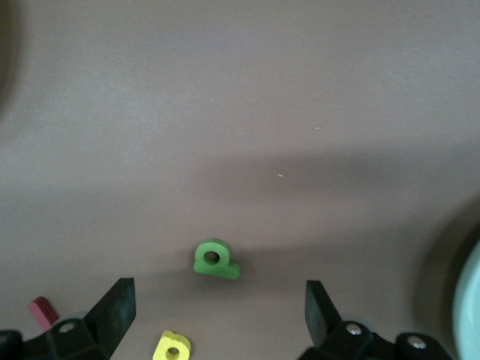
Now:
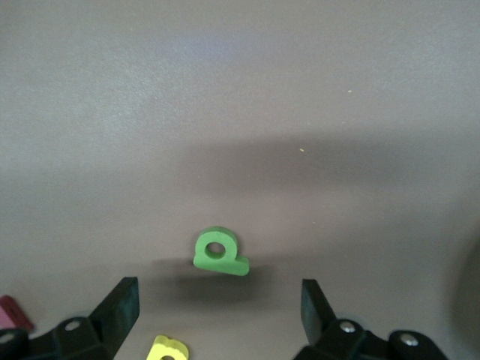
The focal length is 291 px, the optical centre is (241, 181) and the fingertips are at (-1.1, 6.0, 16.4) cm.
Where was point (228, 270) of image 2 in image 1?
[222, 274]
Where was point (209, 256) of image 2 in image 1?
[206, 262]
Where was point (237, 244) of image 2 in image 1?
[229, 253]
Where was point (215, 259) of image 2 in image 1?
[211, 265]
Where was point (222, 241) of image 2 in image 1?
[217, 251]
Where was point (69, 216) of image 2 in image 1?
[92, 230]
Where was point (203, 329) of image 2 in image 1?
[203, 325]
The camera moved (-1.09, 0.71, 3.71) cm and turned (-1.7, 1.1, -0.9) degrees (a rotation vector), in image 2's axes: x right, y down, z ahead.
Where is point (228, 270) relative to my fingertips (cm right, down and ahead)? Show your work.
In image 1: (222, 274)
Lens distortion: small
Without the rotation = (222, 274) rotated by (1.7, -1.1, 0.9) degrees = (215, 264)
Parallax in x = 215 − 228 = -13 px
Pixels from centre = 215 − 241 = -26 px
Depth = (focal length × move right − pixels from centre × move ahead) / parallax = (291 × (-1.09) − (-26) × 3.71) / (-13) = (-317.19 − (-96.46)) / (-13) = -220.73 / (-13) = 17.0 cm
Right of the camera = (x − centre x) × depth / focal length = (228 − 241) × 17.0 / 291 = -0.8 cm
Down from the camera = (y − centre y) × depth / focal length = (270 − 181) × 17.0 / 291 = 5.2 cm
Offset = (right, down, depth) − fingertips = (-0.8, 5.2, 17.0) − (-1.1, 6.0, 16.4) = (0.3, -0.8, 0.6) cm
Between the fingers? maybe
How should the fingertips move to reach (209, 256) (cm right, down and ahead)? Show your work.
In image 1: (206, 262)
Lens distortion: small
Without the rotation = (206, 262) rotated by (1.7, -1.1, 0.9) degrees = (199, 252)
Parallax in x = 199 − 209 = -10 px
Pixels from centre = 199 − 241 = -42 px
Depth = (focal length × move right − pixels from centre × move ahead) / parallax = (291 × (-1.09) − (-42) × 3.71) / (-10) = (-317.19 − (-155.82)) / (-10) = -161.37 / (-10) = 16.1 cm
Right of the camera = (x − centre x) × depth / focal length = (209 − 241) × 16.1 / 291 = -1.8 cm
Down from the camera = (y − centre y) × depth / focal length = (256 − 181) × 16.1 / 291 = 4.1 cm
Offset = (right, down, depth) − fingertips = (-1.8, 4.1, 16.1) − (-1.1, 6.0, 16.4) = (-0.7, -1.9, -0.3) cm
Between the fingers? no
